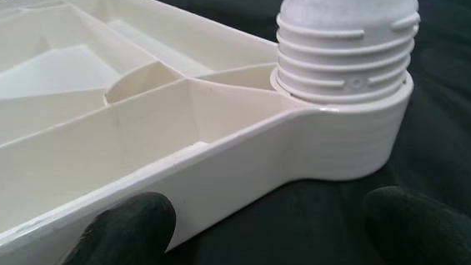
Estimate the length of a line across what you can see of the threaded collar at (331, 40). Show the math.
Actual span ≈ 4.5 cm
Endpoints: (278, 40), (413, 40)
Span in the image = 413 − 278 = 135 px
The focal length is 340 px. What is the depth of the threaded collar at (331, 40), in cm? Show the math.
Depth = focal length × actual span ÷ span in the image = 340 × 4.5 ÷ 135 = 11.3 cm
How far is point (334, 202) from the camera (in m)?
0.133
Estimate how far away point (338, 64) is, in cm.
11.1
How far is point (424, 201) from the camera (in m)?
0.084
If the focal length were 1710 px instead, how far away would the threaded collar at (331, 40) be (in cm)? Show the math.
Depth = focal length × actual span ÷ span in the image = 1710 × 4.5 ÷ 135 = 57.0 cm
